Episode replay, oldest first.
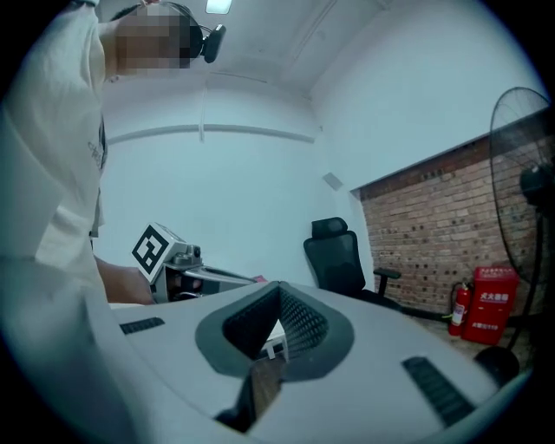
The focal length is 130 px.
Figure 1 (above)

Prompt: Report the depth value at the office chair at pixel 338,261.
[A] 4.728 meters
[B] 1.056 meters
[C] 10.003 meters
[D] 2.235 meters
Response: [B] 1.056 meters

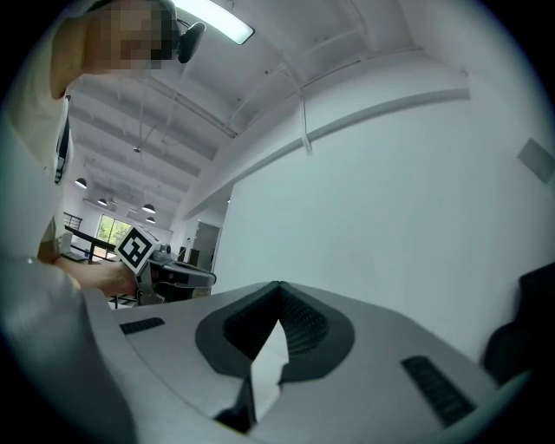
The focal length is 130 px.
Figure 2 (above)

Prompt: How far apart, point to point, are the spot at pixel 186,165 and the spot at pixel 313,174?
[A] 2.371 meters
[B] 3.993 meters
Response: [B] 3.993 meters

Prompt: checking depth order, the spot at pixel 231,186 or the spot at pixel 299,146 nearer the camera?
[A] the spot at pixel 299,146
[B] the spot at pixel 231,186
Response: [A] the spot at pixel 299,146

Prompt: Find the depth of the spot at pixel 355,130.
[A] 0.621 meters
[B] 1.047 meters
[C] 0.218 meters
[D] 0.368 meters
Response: [A] 0.621 meters

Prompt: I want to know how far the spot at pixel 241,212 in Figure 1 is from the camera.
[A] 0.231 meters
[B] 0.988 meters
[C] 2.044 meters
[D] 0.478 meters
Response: [B] 0.988 meters

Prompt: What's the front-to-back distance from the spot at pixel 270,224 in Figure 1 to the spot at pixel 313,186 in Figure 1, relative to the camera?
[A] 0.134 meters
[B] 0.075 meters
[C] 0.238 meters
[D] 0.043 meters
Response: [C] 0.238 meters

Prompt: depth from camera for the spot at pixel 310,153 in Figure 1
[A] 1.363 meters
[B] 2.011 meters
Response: [A] 1.363 meters

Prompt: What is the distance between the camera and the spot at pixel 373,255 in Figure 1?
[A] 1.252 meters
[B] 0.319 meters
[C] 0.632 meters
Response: [A] 1.252 meters

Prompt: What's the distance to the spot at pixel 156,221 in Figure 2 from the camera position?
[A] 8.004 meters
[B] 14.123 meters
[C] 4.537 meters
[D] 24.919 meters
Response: [C] 4.537 meters

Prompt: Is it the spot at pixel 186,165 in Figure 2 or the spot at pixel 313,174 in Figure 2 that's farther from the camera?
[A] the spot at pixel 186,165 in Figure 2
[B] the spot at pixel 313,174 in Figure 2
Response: [A] the spot at pixel 186,165 in Figure 2

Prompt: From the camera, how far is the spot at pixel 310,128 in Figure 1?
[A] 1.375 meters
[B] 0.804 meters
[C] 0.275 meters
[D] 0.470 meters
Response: [A] 1.375 meters

